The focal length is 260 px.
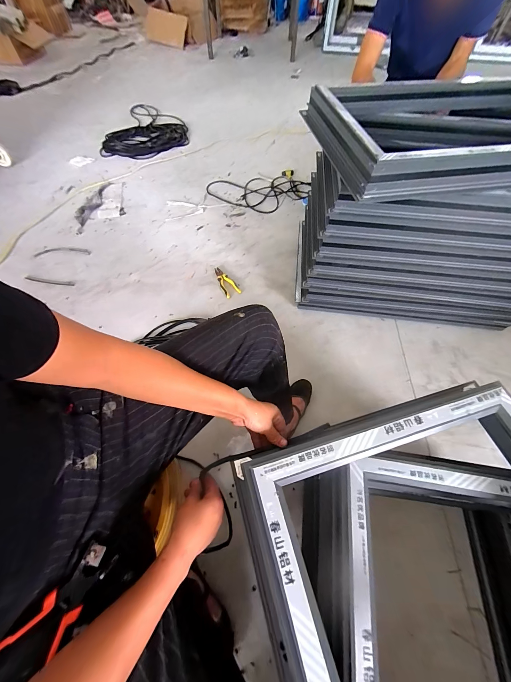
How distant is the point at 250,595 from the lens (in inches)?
27.56

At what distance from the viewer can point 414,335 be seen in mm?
1101

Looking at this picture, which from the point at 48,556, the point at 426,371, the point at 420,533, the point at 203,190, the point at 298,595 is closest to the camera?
the point at 48,556

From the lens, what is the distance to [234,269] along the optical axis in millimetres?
1283

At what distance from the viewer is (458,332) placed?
110.5 cm

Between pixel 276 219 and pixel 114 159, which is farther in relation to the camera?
pixel 114 159

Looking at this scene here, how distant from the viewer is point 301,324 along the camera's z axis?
43.89 inches

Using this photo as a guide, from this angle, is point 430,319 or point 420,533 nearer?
point 420,533

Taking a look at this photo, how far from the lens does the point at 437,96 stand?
918 mm

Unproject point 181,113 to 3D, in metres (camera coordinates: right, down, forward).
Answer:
(-0.555, -1.705, 1.951)

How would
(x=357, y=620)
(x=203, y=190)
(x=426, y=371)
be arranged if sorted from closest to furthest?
(x=357, y=620) → (x=426, y=371) → (x=203, y=190)

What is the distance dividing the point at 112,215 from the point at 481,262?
169.1cm

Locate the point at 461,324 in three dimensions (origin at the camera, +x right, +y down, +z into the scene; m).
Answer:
(0.867, -0.071, 1.096)

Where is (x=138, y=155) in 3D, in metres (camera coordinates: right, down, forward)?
(-0.767, -1.210, 1.699)

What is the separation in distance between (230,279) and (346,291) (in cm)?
53.1

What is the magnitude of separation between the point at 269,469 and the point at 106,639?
25.5 centimetres

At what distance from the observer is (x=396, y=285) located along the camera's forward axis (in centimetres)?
97.4

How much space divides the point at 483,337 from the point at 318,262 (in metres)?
0.809

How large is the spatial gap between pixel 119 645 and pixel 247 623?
567 mm

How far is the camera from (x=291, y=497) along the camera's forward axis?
0.795m

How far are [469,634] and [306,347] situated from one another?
87.1cm

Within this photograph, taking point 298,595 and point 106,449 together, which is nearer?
point 298,595

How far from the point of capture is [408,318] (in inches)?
43.82
